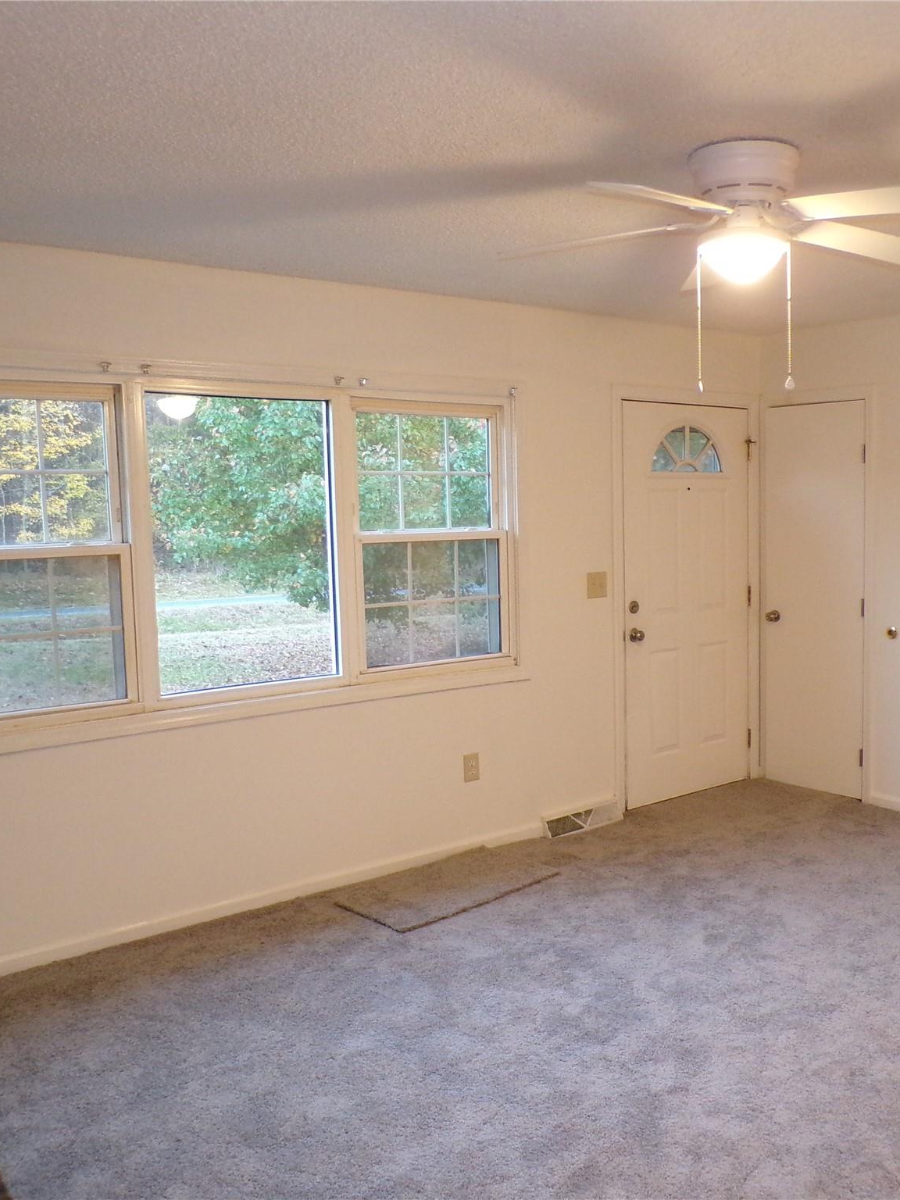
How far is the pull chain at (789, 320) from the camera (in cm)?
256.7
